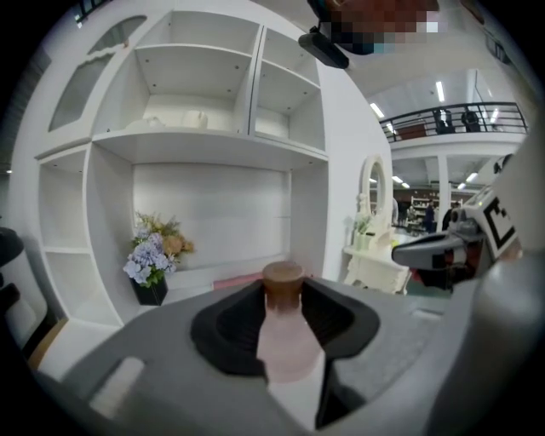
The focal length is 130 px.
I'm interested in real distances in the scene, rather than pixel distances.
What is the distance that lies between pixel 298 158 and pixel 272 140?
135 mm

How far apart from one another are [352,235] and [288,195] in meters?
0.721

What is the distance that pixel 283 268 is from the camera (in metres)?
0.105

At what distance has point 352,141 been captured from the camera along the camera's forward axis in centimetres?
89.2

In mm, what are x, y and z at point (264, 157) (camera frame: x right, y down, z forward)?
(-39, -203, 419)

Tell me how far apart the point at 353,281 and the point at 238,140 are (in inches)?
44.82

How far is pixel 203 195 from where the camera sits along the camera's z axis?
0.461 metres

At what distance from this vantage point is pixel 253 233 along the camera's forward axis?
578 millimetres

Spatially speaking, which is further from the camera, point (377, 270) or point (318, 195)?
point (377, 270)

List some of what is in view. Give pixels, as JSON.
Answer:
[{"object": "small container", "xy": [287, 341]}]

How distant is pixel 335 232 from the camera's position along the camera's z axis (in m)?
0.848

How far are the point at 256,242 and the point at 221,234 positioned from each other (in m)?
0.164

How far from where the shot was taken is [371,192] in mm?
1173

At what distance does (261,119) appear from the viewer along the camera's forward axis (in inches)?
20.28

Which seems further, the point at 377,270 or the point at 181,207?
the point at 377,270

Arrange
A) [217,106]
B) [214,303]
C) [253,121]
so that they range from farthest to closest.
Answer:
[217,106]
[253,121]
[214,303]

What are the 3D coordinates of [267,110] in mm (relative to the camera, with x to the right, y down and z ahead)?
(-38, -518, 520)

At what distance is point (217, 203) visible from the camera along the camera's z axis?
1.613 feet
